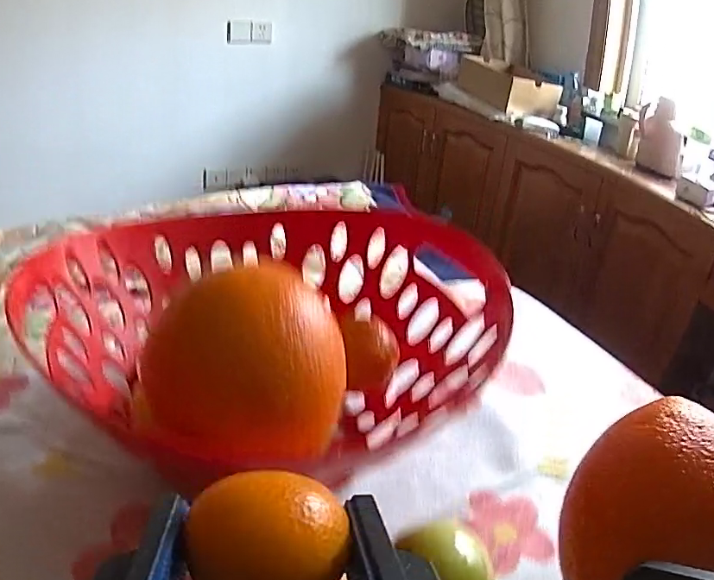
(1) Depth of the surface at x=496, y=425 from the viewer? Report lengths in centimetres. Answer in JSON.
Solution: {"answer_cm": 32.2}
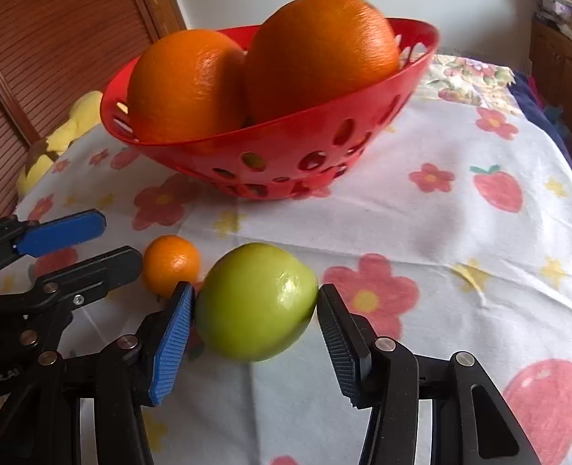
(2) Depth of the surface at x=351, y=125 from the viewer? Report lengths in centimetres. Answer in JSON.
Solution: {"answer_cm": 11.3}
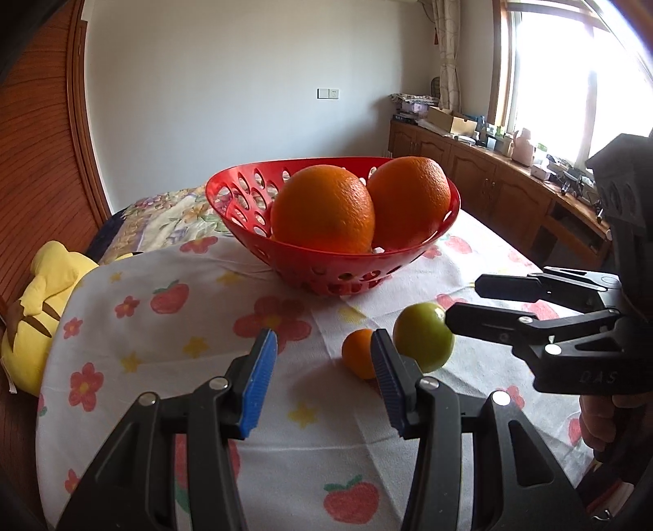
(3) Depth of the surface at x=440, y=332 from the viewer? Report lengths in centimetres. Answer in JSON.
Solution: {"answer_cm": 14.7}
